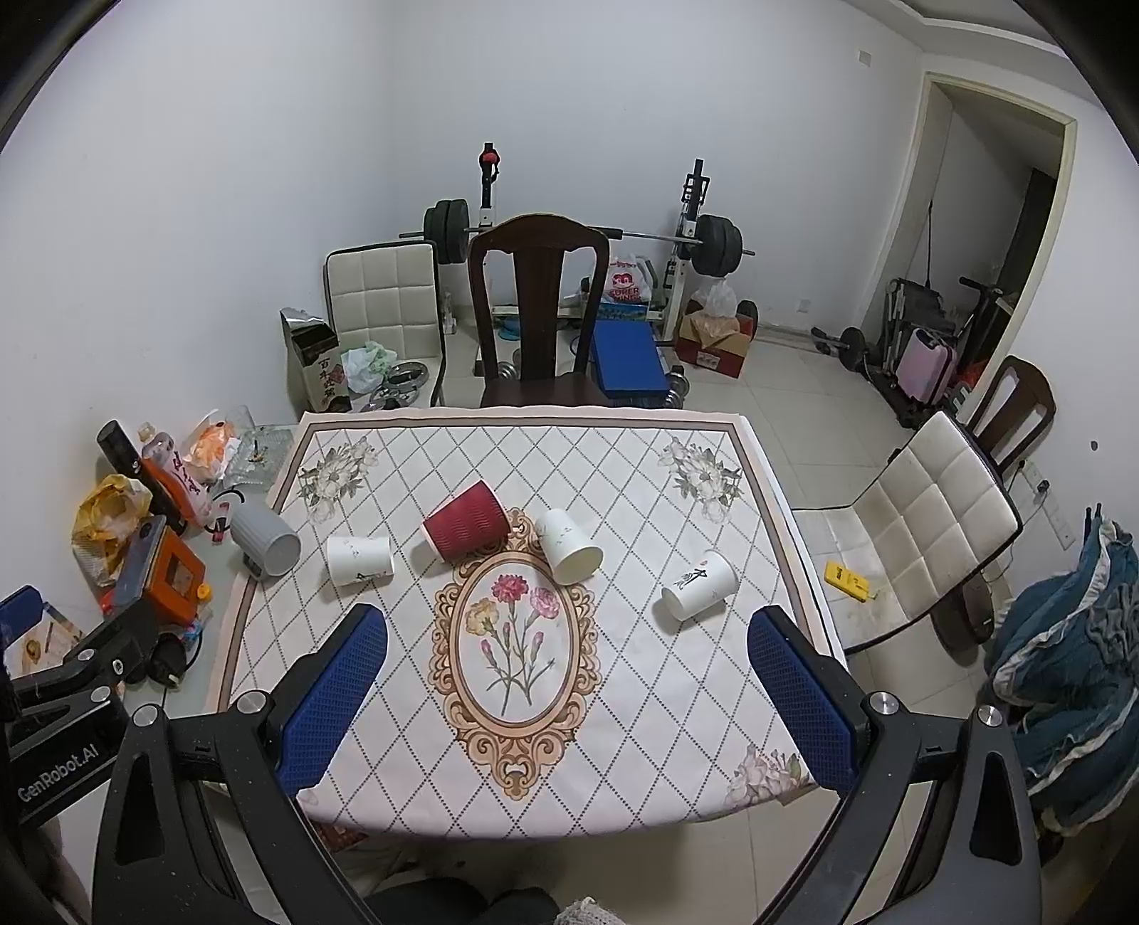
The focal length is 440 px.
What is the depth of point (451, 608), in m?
0.55
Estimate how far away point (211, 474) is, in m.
0.63
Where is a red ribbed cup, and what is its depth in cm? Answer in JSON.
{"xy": [472, 521], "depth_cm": 57.0}
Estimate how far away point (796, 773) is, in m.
0.41
